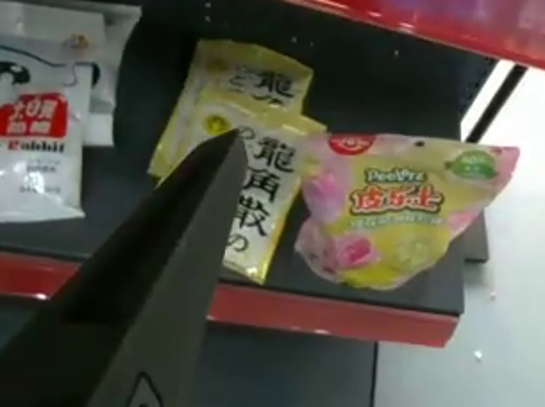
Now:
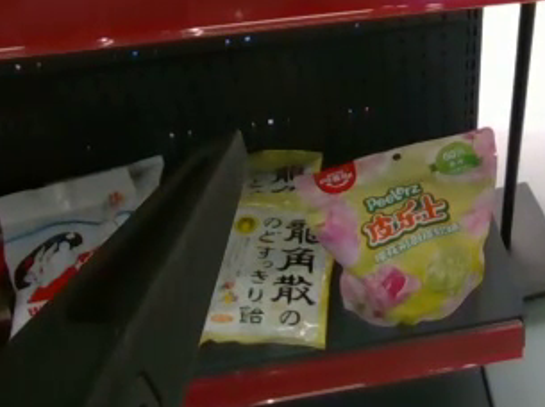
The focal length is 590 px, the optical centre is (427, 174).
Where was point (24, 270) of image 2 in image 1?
out of view
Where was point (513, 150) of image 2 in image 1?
[483, 124]
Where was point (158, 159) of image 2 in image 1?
[135, 11]
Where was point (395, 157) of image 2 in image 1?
[417, 144]
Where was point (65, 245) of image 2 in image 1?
[7, 77]
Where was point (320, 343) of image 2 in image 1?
[259, 277]
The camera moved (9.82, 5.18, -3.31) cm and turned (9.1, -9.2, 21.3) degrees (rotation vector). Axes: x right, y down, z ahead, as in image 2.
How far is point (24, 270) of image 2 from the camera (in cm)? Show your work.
Same point in image 1: out of view, so can't triangulate
Depth ≈ 60.1 cm
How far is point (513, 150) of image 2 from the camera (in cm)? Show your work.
Same point in image 1: (483, 124)
Lens distortion: small
With the camera's turn undone = (483, 124) rotated by (-9.1, 9.2, -21.3) degrees = (573, 181)
Disparity in x = 573 − 513 = 60 px
Pixels from centre = 573 − 427 = 146 px
Depth = (focal length × move right − pixels from centre × move ahead) ÷ disparity = (590 × 9.82 − 146 × (-3.31)) ÷ 60 = (5793.8 − (-483.26)) ÷ 60 = 6277.06 ÷ 60 = 104.6 cm
